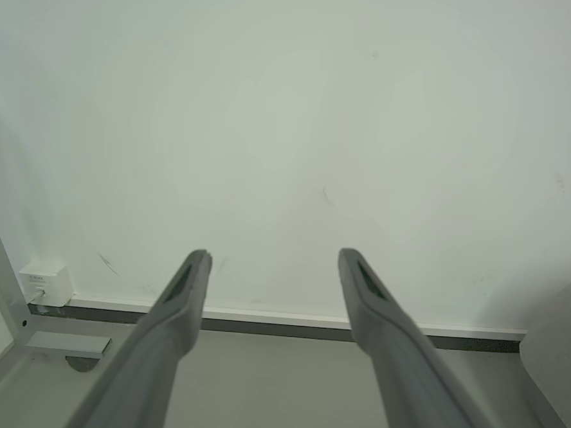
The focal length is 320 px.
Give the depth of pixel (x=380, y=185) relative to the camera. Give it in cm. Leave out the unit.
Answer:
60.0
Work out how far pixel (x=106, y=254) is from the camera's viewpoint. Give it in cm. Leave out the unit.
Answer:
66.4
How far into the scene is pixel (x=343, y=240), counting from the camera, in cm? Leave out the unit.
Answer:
64.5
